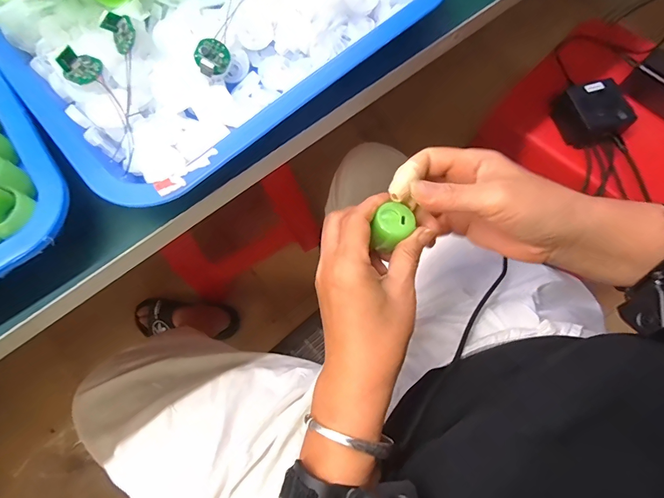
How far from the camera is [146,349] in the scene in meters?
0.54

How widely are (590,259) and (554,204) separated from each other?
61mm

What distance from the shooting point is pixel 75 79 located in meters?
0.25

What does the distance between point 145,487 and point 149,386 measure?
10.8cm

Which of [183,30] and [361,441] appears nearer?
[361,441]

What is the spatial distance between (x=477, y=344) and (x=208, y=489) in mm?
309

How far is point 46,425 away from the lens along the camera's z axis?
976 millimetres

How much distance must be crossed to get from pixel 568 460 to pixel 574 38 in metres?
0.66

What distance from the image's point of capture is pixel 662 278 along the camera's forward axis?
26.1 cm

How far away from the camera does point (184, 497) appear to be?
394 millimetres

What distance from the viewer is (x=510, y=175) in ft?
0.85

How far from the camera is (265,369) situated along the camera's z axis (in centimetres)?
48.0

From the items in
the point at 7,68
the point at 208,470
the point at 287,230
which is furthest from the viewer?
the point at 287,230

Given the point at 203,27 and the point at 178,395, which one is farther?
the point at 178,395

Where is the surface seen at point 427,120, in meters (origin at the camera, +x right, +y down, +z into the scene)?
(0.294, -0.395, 1.157)

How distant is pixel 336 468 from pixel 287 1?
12.75 inches

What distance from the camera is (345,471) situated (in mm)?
230

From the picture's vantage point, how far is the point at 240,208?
0.94 meters

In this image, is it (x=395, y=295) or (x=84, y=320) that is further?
(x=84, y=320)

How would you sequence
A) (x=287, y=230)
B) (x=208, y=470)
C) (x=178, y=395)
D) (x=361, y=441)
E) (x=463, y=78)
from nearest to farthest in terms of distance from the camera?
(x=361, y=441)
(x=208, y=470)
(x=178, y=395)
(x=287, y=230)
(x=463, y=78)

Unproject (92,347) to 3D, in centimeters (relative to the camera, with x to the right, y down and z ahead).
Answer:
(-72.5, 29.8, 114.0)

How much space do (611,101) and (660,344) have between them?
428 millimetres

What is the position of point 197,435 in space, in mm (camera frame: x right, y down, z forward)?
(-147, 204, 411)
